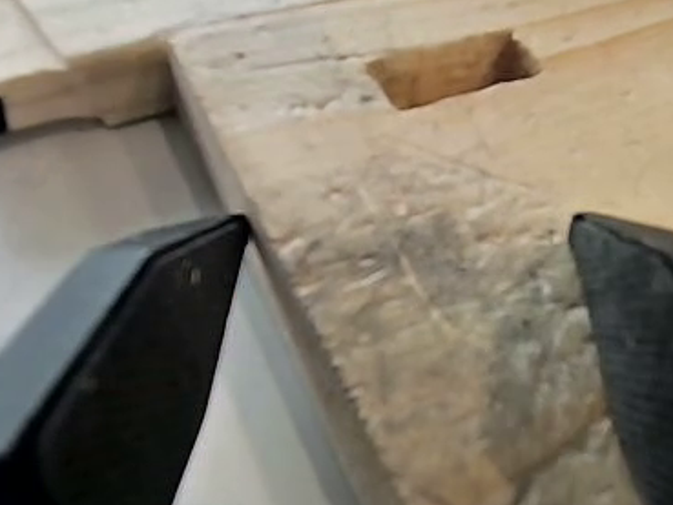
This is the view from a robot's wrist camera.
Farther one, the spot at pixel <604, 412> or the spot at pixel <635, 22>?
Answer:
the spot at pixel <635, 22>
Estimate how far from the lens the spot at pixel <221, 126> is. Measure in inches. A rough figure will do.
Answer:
approx. 4 inches
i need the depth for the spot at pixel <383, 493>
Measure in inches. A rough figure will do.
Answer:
approx. 3 inches
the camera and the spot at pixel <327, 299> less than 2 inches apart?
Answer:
no
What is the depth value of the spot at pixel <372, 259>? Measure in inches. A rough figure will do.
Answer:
approx. 4 inches
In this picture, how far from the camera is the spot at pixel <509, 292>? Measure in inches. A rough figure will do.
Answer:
approx. 4 inches
